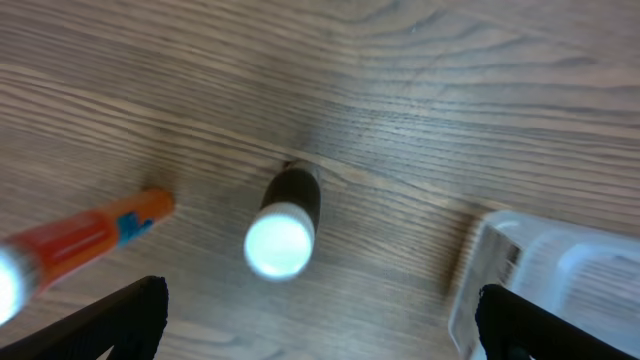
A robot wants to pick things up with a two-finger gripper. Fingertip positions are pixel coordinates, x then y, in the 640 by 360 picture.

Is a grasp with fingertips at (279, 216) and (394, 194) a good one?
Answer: No

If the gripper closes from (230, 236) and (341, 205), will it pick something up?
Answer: Yes

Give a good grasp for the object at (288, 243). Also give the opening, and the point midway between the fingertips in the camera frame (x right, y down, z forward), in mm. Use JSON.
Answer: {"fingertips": [[238, 205], [332, 244]], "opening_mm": 53, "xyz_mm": [-18, 23, 168]}

